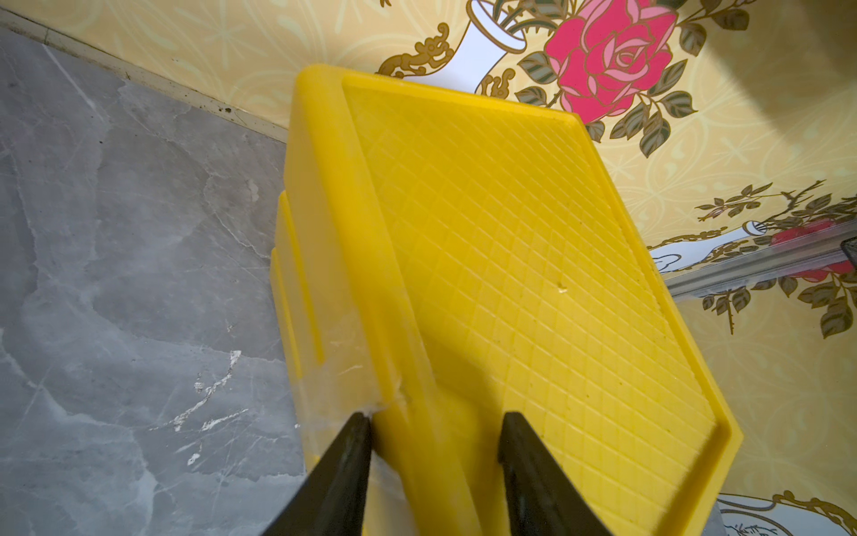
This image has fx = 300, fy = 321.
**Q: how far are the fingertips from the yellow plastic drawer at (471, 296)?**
1.7 inches.

